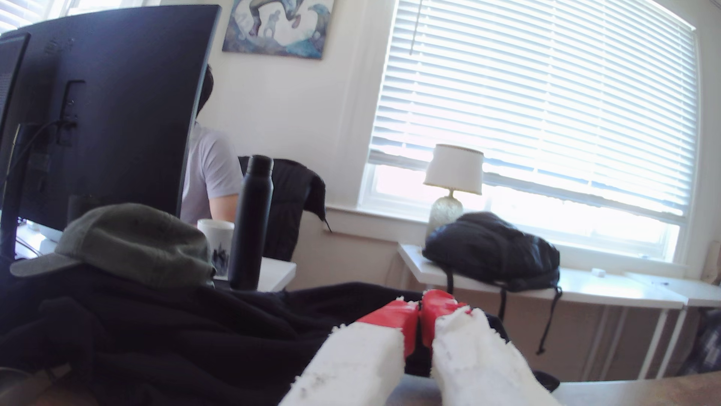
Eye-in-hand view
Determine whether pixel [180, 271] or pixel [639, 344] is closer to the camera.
Pixel [180, 271] is the nearer one.

